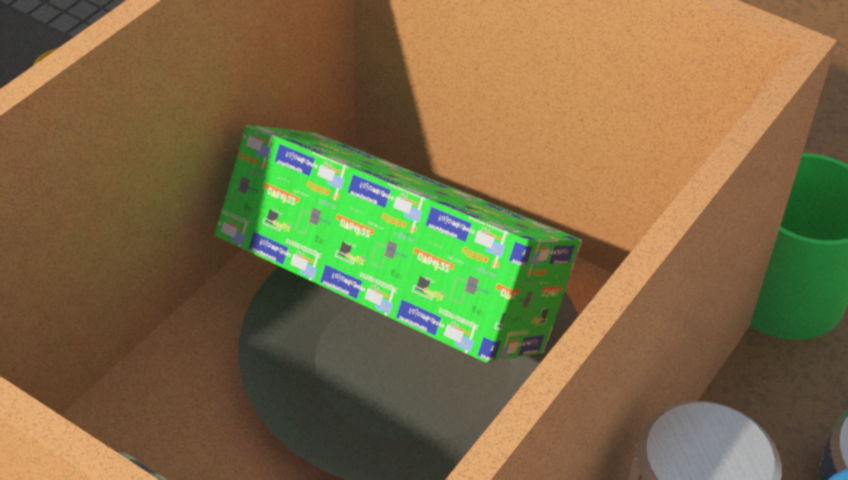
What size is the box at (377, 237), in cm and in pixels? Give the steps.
Physical size ≈ 20.0 cm
Opposite edges: (231, 179), (557, 310)
Size in pixels = √((557 − 231)² + (310 − 179)²) = 351 px
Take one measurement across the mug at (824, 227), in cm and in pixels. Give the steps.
Physical size ≈ 10.9 cm
Opposite edges: (791, 338), (844, 163)
Size in pixels = √((844 − 791)² + (338 − 163)²) = 183 px
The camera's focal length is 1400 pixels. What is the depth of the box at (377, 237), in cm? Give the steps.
Depth = focal length × physical size ÷ size in pixels = 1400 × 20.0 ÷ 351 = 79.8 cm
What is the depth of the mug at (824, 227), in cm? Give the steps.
Depth = focal length × physical size ÷ size in pixels = 1400 × 10.9 ÷ 183 = 83.4 cm
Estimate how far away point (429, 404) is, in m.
0.796
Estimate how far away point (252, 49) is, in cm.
78.9
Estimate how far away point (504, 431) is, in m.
0.524
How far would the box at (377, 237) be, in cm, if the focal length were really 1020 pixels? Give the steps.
Depth = focal length × physical size ÷ size in pixels = 1020 × 20.0 ÷ 351 = 58.1 cm
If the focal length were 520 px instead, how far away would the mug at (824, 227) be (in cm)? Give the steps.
Depth = focal length × physical size ÷ size in pixels = 520 × 10.9 ÷ 183 = 31.0 cm
